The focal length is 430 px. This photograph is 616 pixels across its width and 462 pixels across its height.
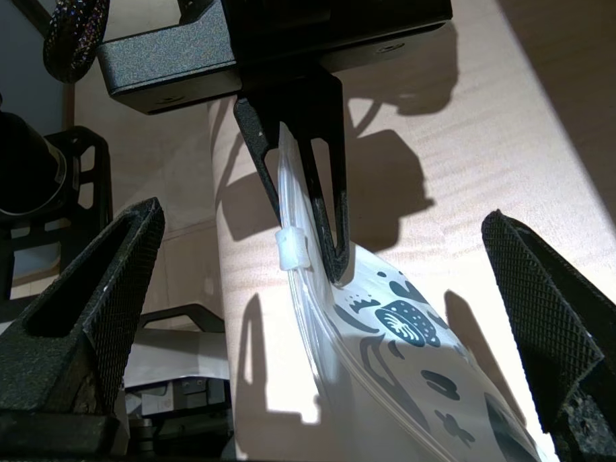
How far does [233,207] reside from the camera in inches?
10.48

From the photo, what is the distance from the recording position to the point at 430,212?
0.239 metres

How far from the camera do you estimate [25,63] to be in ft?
4.135

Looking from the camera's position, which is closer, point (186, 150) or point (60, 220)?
point (60, 220)

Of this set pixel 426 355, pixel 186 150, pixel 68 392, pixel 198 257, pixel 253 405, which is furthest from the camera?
pixel 186 150

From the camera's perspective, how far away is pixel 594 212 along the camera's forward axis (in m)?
0.224

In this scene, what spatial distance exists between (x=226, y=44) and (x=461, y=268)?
15.6 cm

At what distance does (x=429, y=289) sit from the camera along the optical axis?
0.729 feet

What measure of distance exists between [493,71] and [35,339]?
0.277m

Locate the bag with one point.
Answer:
(401, 337)

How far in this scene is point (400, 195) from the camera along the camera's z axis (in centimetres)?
24.6

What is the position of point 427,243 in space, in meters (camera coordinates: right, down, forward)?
(0.062, 0.006, 0.232)

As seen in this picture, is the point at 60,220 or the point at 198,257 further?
the point at 198,257

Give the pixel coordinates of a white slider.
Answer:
(291, 249)

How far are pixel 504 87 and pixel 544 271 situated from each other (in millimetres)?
204

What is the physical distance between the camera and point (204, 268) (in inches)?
43.30

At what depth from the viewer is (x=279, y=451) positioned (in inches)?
8.08

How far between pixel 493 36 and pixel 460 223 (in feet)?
0.426

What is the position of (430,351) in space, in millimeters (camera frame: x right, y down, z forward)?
(40, 39, 145)
